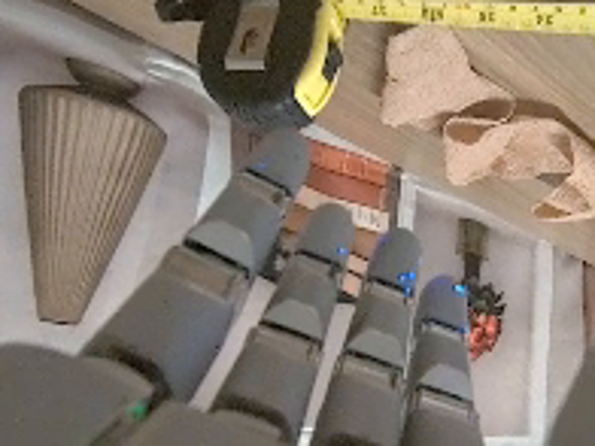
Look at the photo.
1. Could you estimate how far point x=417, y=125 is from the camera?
About 0.452 m from the camera.
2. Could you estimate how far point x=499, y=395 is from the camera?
About 0.582 m from the camera.
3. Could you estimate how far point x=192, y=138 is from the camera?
About 0.440 m from the camera.
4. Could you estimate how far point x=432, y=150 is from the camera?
About 0.490 m from the camera.
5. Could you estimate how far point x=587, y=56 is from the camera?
About 0.326 m from the camera.
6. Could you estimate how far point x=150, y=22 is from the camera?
About 0.407 m from the camera.
